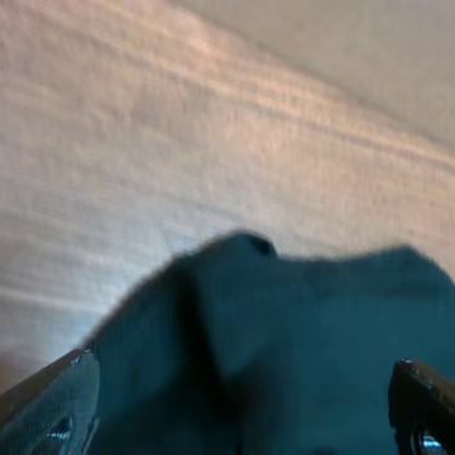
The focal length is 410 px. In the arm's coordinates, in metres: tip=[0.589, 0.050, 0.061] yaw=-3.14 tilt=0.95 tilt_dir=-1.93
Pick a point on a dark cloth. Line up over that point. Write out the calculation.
Dark cloth: at (250, 346)
Going straight down, the gripper lands at: (162, 384)
Error right in the picture ≈ 0.034 m
Error up in the picture ≈ 0.016 m
Picture right, in the arm's axes = (cos(yaw), sin(yaw)) = (cos(-3.14), sin(-3.14)) = (-1.000, -0.002)
Picture up, in the arm's axes = (-sin(yaw), cos(yaw)) = (0.002, -1.000)
Move = error right × picture right + error up × picture up = 0.034 × (-1.000, -0.002) + 0.016 × (0.002, -1.000) = (-0.034, -0.016) m
Goal = tip + move = (0.589, 0.050) + (-0.034, -0.016) = (0.555, 0.034) m
Distance to move = √((-0.034)² + (-0.016)²) = 0.038 m
Lined up to begin with (within 0.02 m)? 0.038 ≥ 0.02, so no
